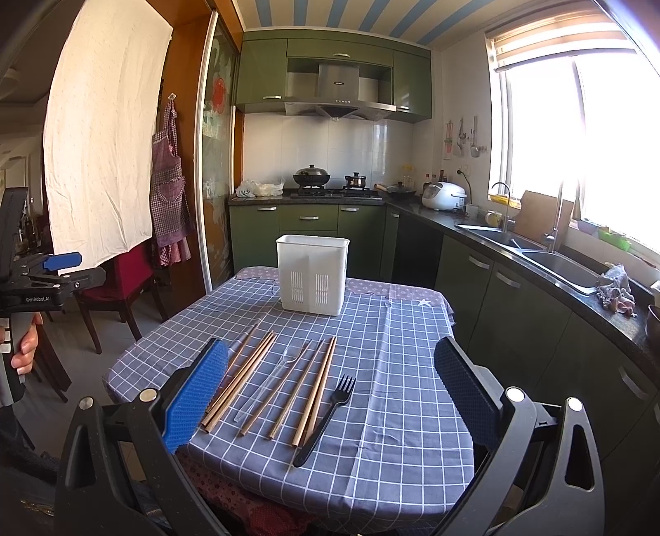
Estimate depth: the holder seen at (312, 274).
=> ~20.0 inches
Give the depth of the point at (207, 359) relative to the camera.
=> ~3.5 inches
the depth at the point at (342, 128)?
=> ~85.7 inches
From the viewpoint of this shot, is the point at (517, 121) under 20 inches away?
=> no
